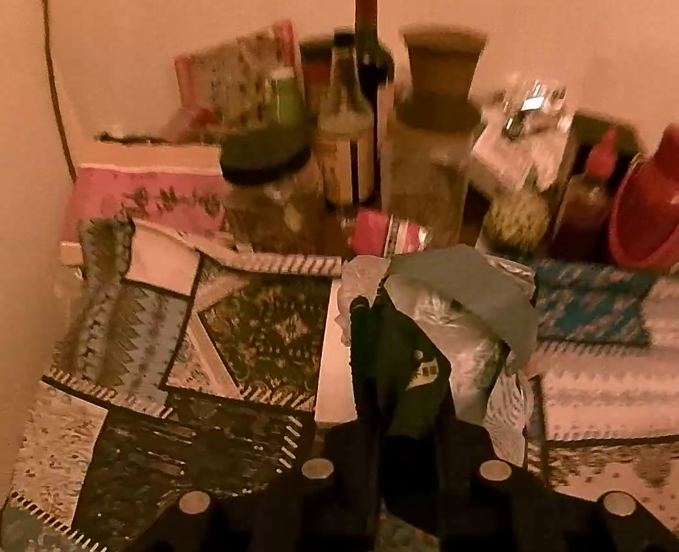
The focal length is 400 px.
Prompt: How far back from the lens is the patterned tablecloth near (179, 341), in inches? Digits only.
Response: 15.9

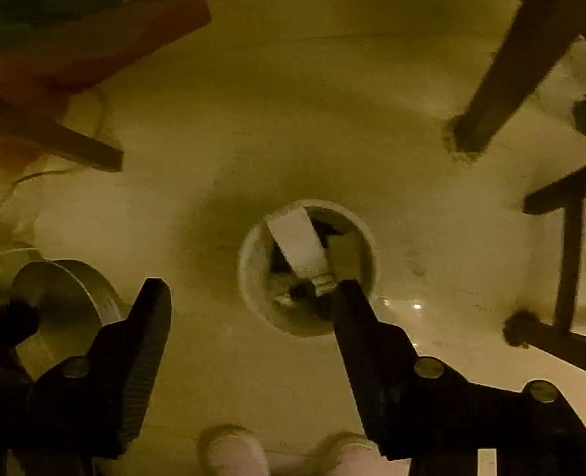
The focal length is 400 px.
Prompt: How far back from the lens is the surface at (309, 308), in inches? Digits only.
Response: 24.0

